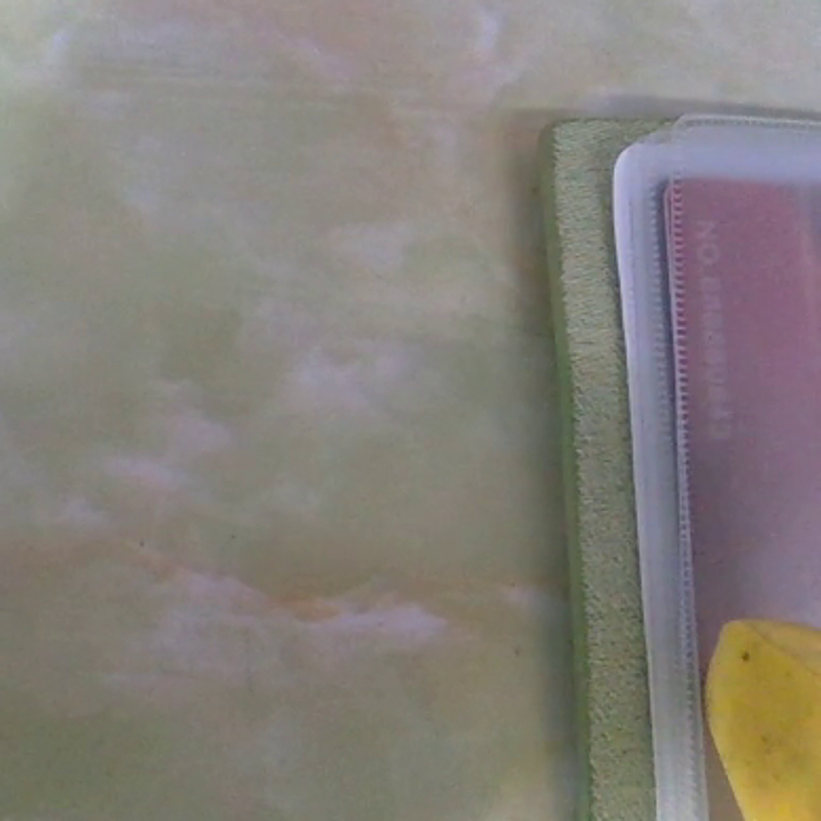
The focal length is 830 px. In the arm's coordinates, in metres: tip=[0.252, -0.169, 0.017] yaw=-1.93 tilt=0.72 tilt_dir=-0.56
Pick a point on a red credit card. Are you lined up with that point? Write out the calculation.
Red credit card: pixel (817, 294)
Going straight down, the gripper lands at: (289, 605)
Gap right in the image ≈ 0.072 m
Gap up in the image ≈ 0.042 m
Image right, in the arm's axes = (cos(yaw), sin(yaw)) = (cos(-1.93), sin(-1.93)) = (-0.352, -0.936)
Image up, in the arm's axes = (-sin(yaw), cos(yaw)) = (0.936, -0.352)
Move = gap right × image right + gap up × image up = 0.072 × (-0.352, -0.936) + 0.042 × (0.936, -0.352) = (0.014, -0.082) m
Goal = tip + move = (0.252, -0.169) + (0.014, -0.082) = (0.266, -0.251) m
Distance to move = √(0.014² + (-0.082)²) = 0.083 m
Lined up (within 0.02 m)? 0.083 ≥ 0.02, so no
